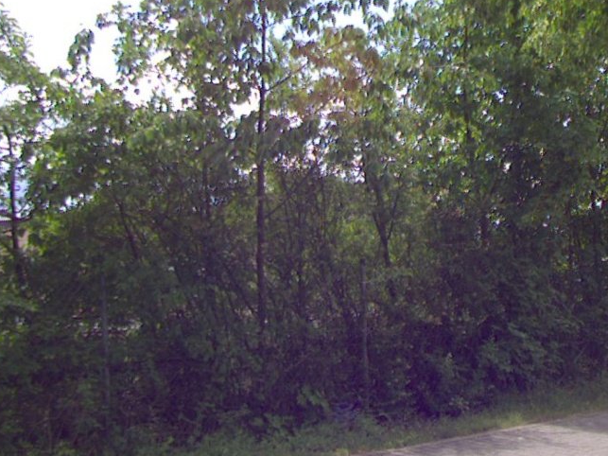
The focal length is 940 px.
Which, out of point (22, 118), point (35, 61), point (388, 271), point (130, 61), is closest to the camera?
point (22, 118)

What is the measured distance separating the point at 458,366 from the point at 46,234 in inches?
168

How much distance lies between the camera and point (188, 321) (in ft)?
26.0

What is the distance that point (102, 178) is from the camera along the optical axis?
7256mm

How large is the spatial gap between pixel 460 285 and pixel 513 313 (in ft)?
2.56

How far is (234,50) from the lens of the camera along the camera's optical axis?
885cm

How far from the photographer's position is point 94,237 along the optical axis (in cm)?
737

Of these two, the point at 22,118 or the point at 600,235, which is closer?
the point at 22,118

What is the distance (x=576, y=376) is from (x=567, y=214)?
1.85 metres

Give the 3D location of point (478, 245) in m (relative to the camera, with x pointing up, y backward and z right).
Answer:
(-0.18, -9.92, 1.85)

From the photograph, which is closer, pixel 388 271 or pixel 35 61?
pixel 35 61

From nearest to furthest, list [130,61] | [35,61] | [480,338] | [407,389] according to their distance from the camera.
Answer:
[35,61]
[130,61]
[407,389]
[480,338]

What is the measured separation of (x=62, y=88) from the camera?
24.7 ft

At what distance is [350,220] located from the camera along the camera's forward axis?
9.70 m

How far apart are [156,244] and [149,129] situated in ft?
6.26

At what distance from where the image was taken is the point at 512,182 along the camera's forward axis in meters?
10.7

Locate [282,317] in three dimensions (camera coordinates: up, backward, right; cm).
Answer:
(-76, -834, -19)

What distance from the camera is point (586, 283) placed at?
11443mm

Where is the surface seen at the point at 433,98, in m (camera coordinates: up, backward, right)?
(1.38, -10.43, 1.43)

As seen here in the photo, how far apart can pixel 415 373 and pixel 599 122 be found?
3406 mm

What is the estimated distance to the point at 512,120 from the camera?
1012 centimetres

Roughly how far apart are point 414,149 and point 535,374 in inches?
108

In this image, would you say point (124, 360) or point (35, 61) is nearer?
point (35, 61)
